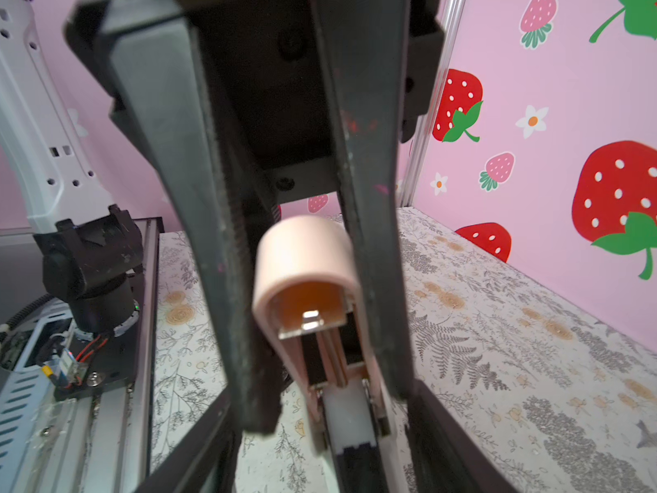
Question: the spot at pixel (472, 56) vs the spot at pixel (301, 162), which is further away
Answer in JSON.
Answer: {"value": "spot at pixel (472, 56)"}

Question: Which is farther away in this picture, the spot at pixel (171, 355) or the spot at pixel (206, 32)? Answer in JSON.
Answer: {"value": "spot at pixel (171, 355)"}

Question: For the spot at pixel (639, 76) and the spot at pixel (533, 141), whose distance to the camera is larger? Answer in JSON.
Answer: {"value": "spot at pixel (533, 141)"}

